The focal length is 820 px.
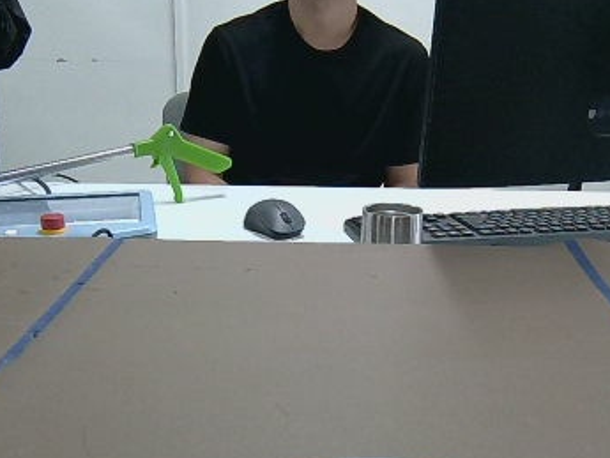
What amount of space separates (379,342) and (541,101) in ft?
1.263

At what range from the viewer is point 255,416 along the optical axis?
42.2 cm

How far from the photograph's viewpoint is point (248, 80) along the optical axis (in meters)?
1.586

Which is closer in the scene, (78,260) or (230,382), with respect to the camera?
(230,382)

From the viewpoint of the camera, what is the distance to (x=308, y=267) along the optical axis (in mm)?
663

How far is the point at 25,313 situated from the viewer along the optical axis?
1.847 ft

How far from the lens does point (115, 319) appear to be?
0.553 meters

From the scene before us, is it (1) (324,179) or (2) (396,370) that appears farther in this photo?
(1) (324,179)

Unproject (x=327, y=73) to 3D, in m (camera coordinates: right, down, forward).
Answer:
(0.044, -0.293, 1.579)

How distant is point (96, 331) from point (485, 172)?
0.434 m

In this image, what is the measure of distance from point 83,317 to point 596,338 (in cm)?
34.2

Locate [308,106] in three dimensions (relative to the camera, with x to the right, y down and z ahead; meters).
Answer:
(0.007, -0.230, 1.578)

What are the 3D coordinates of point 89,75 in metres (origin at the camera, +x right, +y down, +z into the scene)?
(-0.678, -0.481, 2.637)

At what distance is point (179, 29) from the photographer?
102.44 inches

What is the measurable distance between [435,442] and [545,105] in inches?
19.38

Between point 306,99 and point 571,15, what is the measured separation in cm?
83.8

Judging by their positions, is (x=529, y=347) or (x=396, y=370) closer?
(x=396, y=370)

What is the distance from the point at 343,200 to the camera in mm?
1321

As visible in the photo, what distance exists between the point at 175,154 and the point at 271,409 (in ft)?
2.945

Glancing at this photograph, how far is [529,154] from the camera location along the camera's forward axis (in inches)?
32.03

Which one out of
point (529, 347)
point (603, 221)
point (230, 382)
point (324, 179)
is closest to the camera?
point (230, 382)

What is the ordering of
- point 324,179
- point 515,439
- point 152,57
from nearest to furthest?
point 515,439
point 324,179
point 152,57

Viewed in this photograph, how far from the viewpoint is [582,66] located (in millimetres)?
799
